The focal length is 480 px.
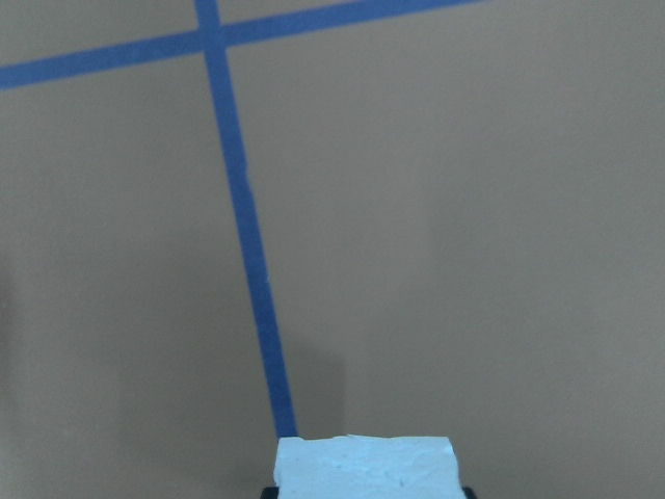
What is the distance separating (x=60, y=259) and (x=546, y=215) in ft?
0.742

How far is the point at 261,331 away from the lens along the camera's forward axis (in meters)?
0.225

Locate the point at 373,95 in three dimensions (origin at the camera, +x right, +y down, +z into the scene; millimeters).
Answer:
(19, -72, 223)

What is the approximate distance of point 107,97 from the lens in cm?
21.7

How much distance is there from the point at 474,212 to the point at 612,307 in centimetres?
8.2

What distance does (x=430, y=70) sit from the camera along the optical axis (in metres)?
0.223

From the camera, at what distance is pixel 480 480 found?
0.233m

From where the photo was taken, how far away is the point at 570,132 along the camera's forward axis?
0.227 m

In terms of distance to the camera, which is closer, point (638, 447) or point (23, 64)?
point (23, 64)

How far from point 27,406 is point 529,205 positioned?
252mm

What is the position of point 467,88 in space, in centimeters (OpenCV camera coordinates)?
(6.3, -7.6, 22.4)

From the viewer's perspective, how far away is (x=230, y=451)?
0.227 metres

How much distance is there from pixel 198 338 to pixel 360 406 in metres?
0.082

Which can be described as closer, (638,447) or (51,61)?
(51,61)

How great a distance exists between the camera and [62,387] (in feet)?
0.729

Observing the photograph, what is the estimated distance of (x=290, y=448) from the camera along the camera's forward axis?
16.2 cm

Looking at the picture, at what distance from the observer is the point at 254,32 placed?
219 mm

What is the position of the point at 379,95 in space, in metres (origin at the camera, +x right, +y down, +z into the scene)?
(0.022, -0.072, 0.223)

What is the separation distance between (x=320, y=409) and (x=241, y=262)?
7.8 cm

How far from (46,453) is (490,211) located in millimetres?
236
